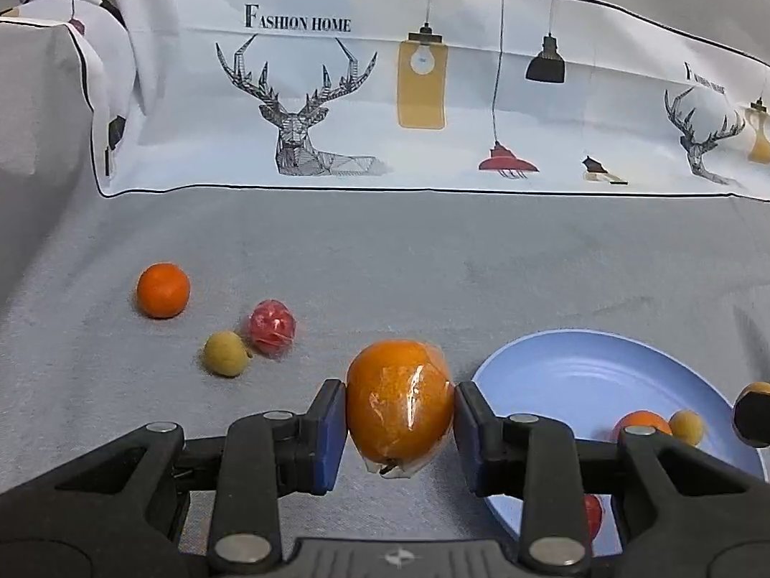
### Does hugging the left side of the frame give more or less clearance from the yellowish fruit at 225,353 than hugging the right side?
less

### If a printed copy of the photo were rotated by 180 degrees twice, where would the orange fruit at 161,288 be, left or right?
left

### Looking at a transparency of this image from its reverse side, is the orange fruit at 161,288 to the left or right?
right

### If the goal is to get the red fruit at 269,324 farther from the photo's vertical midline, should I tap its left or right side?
right

